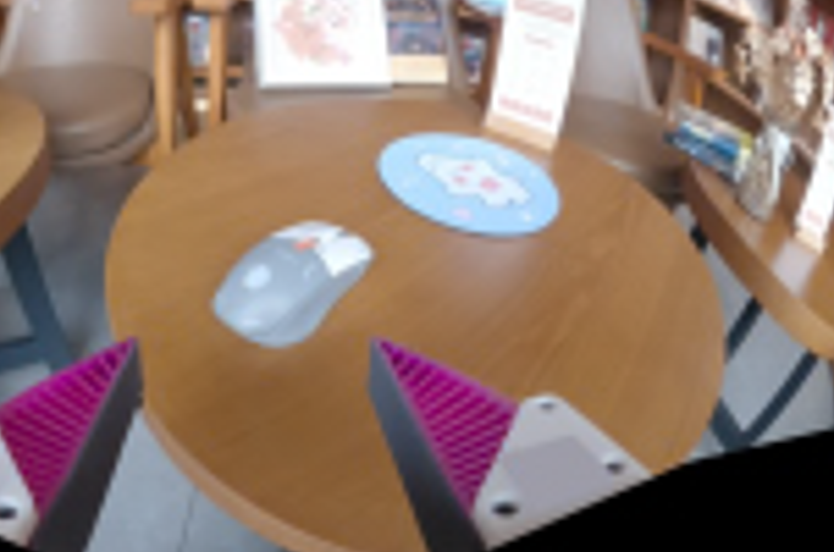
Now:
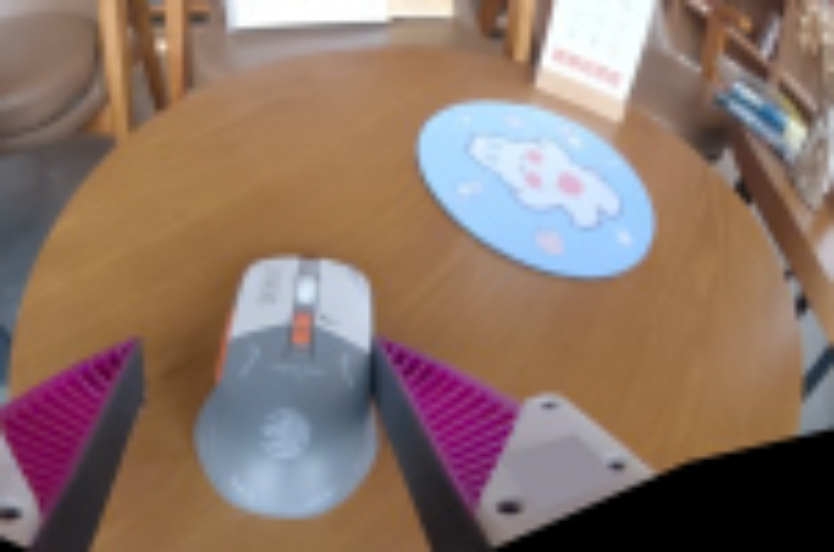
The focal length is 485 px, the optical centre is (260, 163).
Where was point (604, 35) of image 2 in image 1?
[537, 84]
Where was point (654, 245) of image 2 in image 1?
[554, 223]
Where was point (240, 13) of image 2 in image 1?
[267, 74]
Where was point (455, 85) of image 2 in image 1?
[418, 124]
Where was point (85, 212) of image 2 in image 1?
[156, 181]
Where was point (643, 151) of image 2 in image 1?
[566, 170]
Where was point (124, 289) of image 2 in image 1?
[180, 218]
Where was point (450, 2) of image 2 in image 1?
[444, 70]
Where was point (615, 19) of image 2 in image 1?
[545, 70]
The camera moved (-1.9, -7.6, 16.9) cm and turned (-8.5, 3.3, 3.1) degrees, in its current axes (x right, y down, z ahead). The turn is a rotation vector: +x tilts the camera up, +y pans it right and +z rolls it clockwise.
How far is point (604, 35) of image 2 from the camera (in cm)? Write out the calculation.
Same point in image 1: (537, 84)
Lens distortion: too large to triangulate
Estimated depth: about 36.7 cm
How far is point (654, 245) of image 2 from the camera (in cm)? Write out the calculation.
Same point in image 1: (554, 223)
Lens distortion: too large to triangulate
Estimated depth: about 25.4 cm
